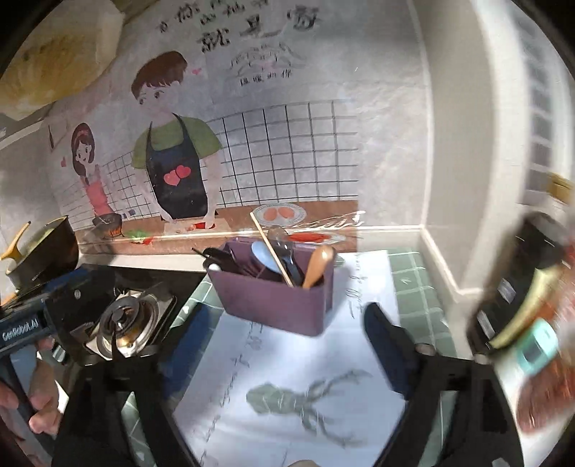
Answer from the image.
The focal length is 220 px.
Input: Estimate how far the wooden spoon at pixel column 318, row 266 lies from the wall at pixel column 449, row 180 in the physical scene.
Output: 0.259 metres
Input: Quick one: depth of the wooden spoon at pixel column 318, row 266?
Output: 0.299 metres
Input: How far does the blue spoon at pixel column 264, row 259 lie from the point of view of this shot?
Output: 0.317 metres
Input: Based on this photo, what's the distance between the blue spoon at pixel column 264, row 259 and the green-tiled tabletop at pixel column 413, row 287?
Output: 0.258 metres
Input: How do the gas burner at pixel column 126, row 323 and the wall at pixel column 449, row 180 compare, which is closer to the camera?
Output: the wall
Input: how far the gas burner at pixel column 126, row 323 from the spot at column 399, row 100
Output: 0.650 metres
